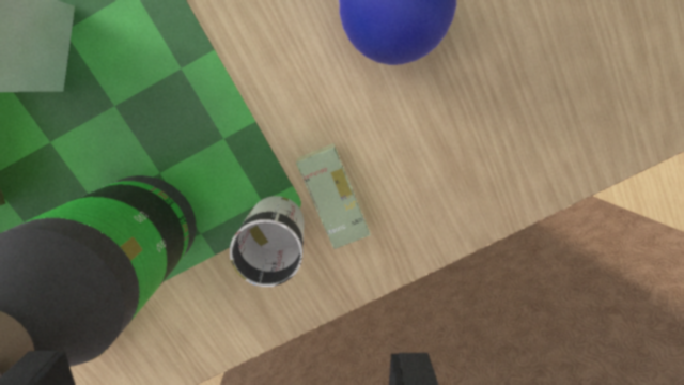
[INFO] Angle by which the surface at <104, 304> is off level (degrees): 56
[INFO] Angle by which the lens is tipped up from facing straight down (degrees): 15
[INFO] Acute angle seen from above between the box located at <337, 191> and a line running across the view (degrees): 68
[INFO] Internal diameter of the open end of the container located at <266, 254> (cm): 3
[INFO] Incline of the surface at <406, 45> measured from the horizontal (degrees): 49
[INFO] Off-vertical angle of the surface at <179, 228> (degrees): 0
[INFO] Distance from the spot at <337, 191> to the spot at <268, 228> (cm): 5
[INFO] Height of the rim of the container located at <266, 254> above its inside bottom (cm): 4
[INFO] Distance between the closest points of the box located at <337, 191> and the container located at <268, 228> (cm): 1
